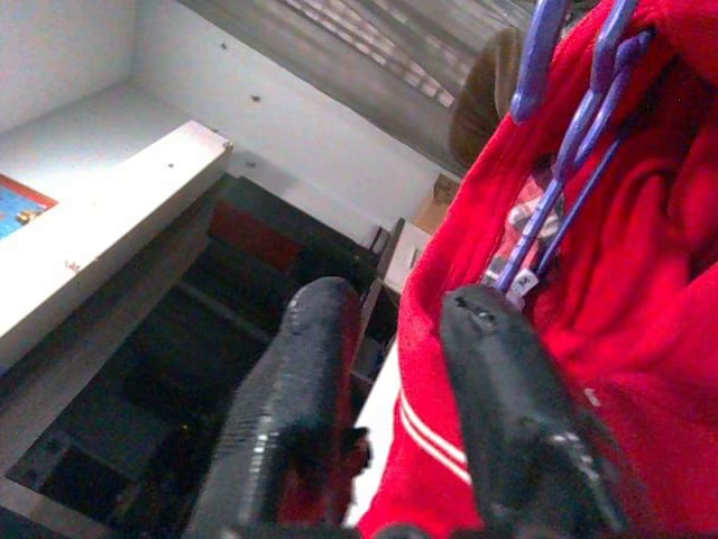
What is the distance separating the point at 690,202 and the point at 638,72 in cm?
5.6

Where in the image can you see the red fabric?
[662, 338]

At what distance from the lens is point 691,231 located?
0.554 feet

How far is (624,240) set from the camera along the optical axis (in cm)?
18.5

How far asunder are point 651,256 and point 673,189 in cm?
3.0

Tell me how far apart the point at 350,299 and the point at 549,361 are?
0.040m

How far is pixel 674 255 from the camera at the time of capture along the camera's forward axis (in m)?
0.171

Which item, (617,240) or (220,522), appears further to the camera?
(617,240)

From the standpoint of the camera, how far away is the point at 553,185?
0.189 meters

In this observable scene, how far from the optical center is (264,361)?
2.67 inches

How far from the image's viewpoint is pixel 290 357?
0.218ft

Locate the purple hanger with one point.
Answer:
(567,147)

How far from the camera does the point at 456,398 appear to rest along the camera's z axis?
0.078 metres

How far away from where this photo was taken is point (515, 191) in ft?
0.692

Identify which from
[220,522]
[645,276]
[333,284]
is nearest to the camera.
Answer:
[220,522]

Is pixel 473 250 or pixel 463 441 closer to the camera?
pixel 463 441

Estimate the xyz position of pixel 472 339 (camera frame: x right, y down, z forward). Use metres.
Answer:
(0.019, 0.012, 0.077)

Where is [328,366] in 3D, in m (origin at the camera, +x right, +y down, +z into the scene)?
(-0.005, 0.014, 0.068)
